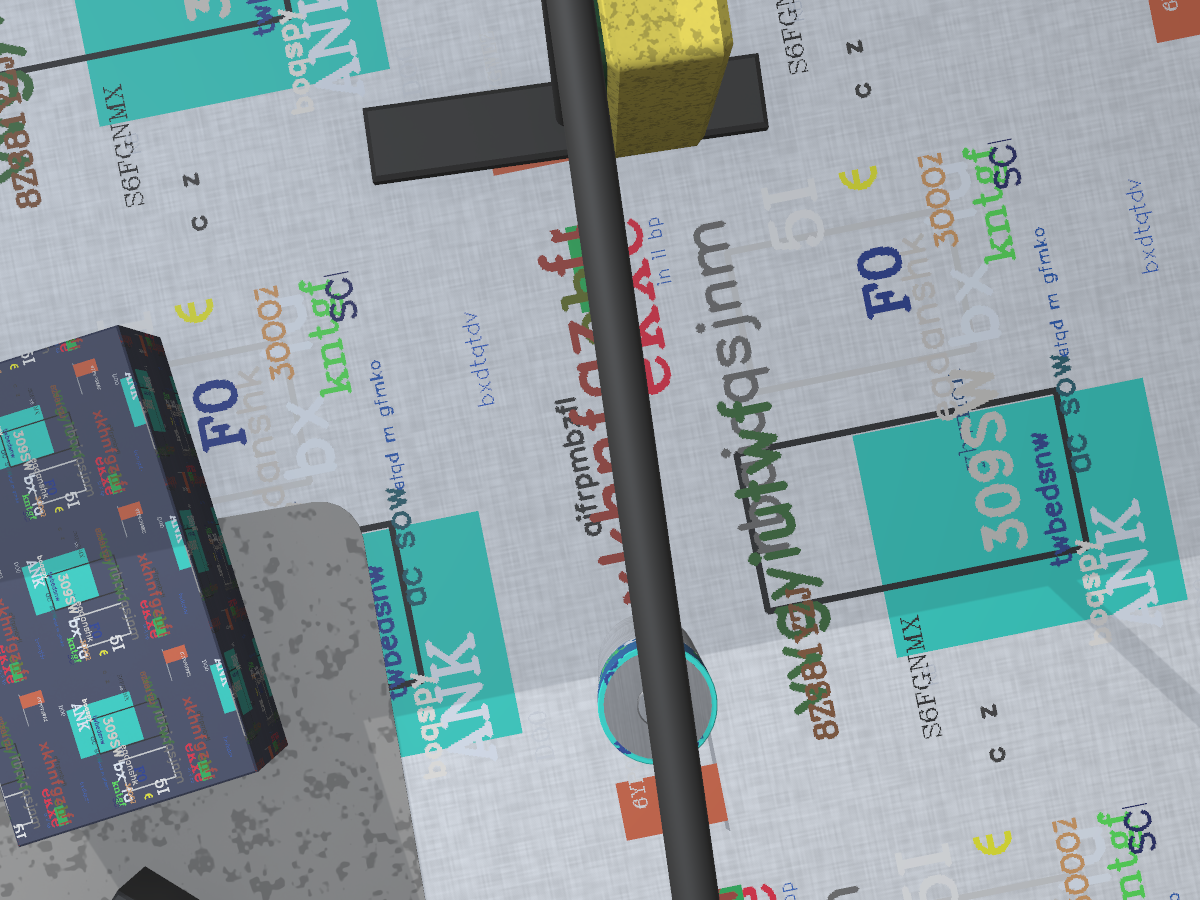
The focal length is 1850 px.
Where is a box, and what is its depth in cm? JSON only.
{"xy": [115, 596], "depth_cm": 67.9}
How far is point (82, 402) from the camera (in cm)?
67.9
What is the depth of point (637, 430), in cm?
30.6
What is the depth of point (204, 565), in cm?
69.7
